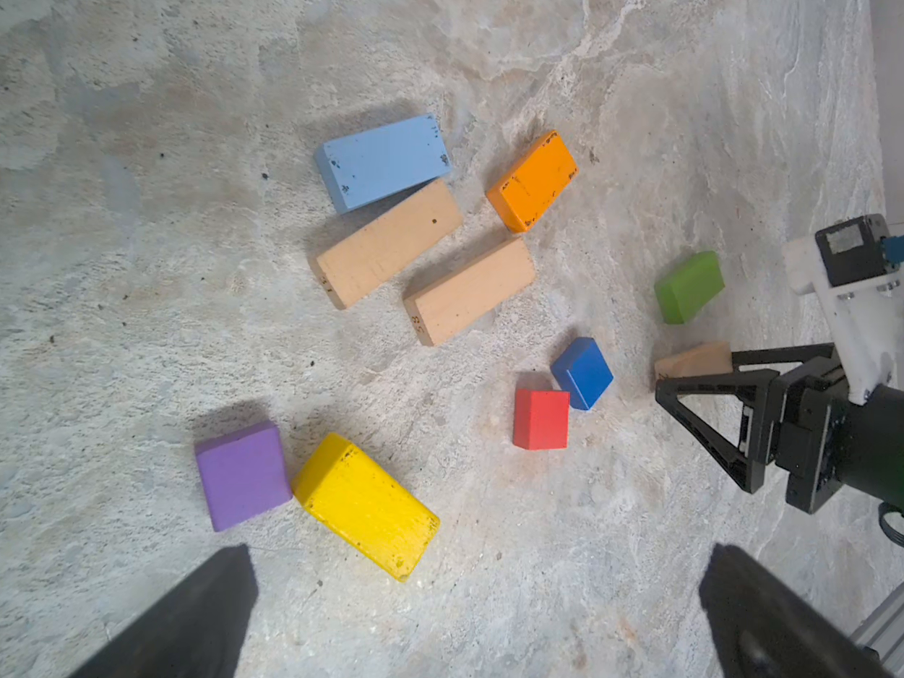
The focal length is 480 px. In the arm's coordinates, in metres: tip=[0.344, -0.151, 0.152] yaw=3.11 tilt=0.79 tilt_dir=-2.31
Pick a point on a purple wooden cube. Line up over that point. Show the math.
Purple wooden cube: at (244, 475)
Where the gripper would land: (293, 449)
Offset right in the picture ≈ -0.022 m
Offset up in the picture ≈ -0.005 m
Picture right, in the arm's axes = (cos(yaw), sin(yaw)) = (cos(3.11), sin(3.11)) = (-1.000, 0.032)
Picture up, in the arm's axes = (-sin(yaw), cos(yaw)) = (-0.032, -1.000)
Move = offset right × picture right + offset up × picture up = -0.022 × (-1.000, 0.032) + (-0.005) × (-0.032, -1.000) = (0.022, 0.004) m
Target = tip + move = (0.344, -0.151) + (0.022, 0.004) = (0.366, -0.147) m
Distance to move = √(0.022² + 0.004²) = 0.022 m
Lined up to begin with (within 0.02 m)? 0.022 ≥ 0.02, so no
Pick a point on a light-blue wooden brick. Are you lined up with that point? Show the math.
Light-blue wooden brick: at (385, 162)
Where the gripper would land: (293, 449)
Offset right in the picture ≈ 0.032 m
Offset up in the picture ≈ 0.122 m
Picture right, in the arm's axes = (cos(yaw), sin(yaw)) = (cos(3.11), sin(3.11)) = (-1.000, 0.032)
Picture up, in the arm's axes = (-sin(yaw), cos(yaw)) = (-0.032, -1.000)
Move = offset right × picture right + offset up × picture up = 0.032 × (-1.000, 0.032) + 0.122 × (-0.032, -1.000) = (-0.036, -0.121) m
Target = tip + move = (0.344, -0.151) + (-0.036, -0.121) = (0.308, -0.272) m
Distance to move = √((-0.036)² + (-0.121)²) = 0.126 m
Lined up (within 0.02 m)? 0.126 ≥ 0.02, so no
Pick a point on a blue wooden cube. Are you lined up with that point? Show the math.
Blue wooden cube: at (584, 372)
Where the gripper would land: (293, 449)
Offset right in the picture ≈ 0.162 m
Offset up in the picture ≈ 0.027 m
Picture right, in the arm's axes = (cos(yaw), sin(yaw)) = (cos(3.11), sin(3.11)) = (-1.000, 0.032)
Picture up, in the arm's axes = (-sin(yaw), cos(yaw)) = (-0.032, -1.000)
Move = offset right × picture right + offset up × picture up = 0.162 × (-1.000, 0.032) + 0.027 × (-0.032, -1.000) = (-0.163, -0.022) m
Target = tip + move = (0.344, -0.151) + (-0.163, -0.022) = (0.181, -0.173) m
Distance to move = √((-0.163)² + (-0.022)²) = 0.164 m
Lined up (within 0.02 m)? 0.164 ≥ 0.02, so no
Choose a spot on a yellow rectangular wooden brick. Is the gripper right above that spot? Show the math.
Yellow rectangular wooden brick: at (365, 506)
Where the gripper would land: (293, 449)
Offset right in the picture ≈ 0.023 m
Offset up in the picture ≈ -0.019 m
Picture right, in the arm's axes = (cos(yaw), sin(yaw)) = (cos(3.11), sin(3.11)) = (-1.000, 0.032)
Picture up, in the arm's axes = (-sin(yaw), cos(yaw)) = (-0.032, -1.000)
Move = offset right × picture right + offset up × picture up = 0.023 × (-1.000, 0.032) + (-0.019) × (-0.032, -1.000) = (-0.022, 0.020) m
Target = tip + move = (0.344, -0.151) + (-0.022, 0.020) = (0.322, -0.131) m
Distance to move = √((-0.022)² + 0.020²) = 0.030 m
Lined up (within 0.02 m)? 0.030 ≥ 0.02, so no
